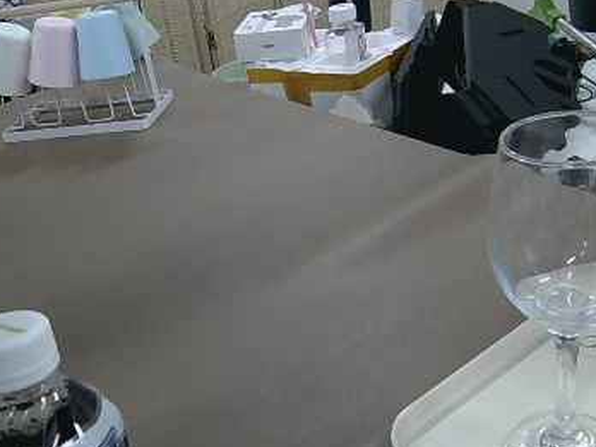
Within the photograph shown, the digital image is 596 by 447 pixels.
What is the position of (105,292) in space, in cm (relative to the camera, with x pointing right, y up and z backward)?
(-17.5, -6.2, -70.7)

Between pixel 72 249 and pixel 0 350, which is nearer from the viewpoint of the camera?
pixel 0 350

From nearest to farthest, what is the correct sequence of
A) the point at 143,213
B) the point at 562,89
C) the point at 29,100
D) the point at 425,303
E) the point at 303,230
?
the point at 425,303 < the point at 303,230 < the point at 143,213 < the point at 562,89 < the point at 29,100

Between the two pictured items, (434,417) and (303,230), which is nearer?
(434,417)

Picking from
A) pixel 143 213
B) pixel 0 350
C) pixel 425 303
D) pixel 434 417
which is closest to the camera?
pixel 0 350

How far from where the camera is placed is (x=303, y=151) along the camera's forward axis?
3.038 ft

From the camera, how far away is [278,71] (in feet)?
3.975

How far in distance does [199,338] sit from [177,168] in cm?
36.2

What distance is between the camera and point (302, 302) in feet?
2.109

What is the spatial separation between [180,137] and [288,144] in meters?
0.163

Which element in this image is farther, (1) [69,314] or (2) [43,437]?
(1) [69,314]

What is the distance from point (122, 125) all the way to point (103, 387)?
58.4 cm

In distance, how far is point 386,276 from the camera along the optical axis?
0.661 meters

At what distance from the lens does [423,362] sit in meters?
0.555

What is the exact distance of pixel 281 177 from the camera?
872mm

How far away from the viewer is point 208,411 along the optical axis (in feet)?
1.773

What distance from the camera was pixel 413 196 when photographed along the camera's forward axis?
781 mm

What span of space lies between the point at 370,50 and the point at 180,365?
749 millimetres

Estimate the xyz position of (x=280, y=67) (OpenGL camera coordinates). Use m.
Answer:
(-0.028, 0.239, -1.218)

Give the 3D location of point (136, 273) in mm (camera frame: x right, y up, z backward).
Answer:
(-151, -46, -728)

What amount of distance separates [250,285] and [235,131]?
391 millimetres

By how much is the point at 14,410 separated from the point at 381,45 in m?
1.050

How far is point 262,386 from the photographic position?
1.826ft
